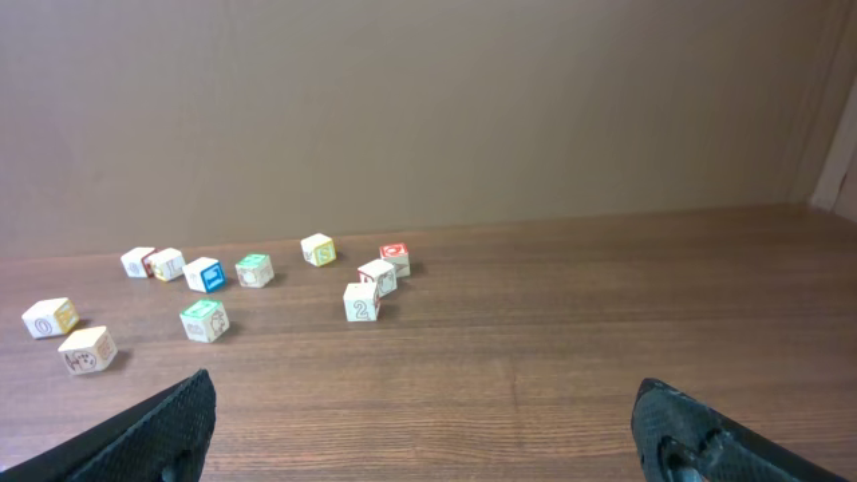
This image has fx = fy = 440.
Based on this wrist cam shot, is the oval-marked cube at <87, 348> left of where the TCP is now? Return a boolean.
true
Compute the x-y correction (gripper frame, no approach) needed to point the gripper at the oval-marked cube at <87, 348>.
0.308 m left; 0.181 m down
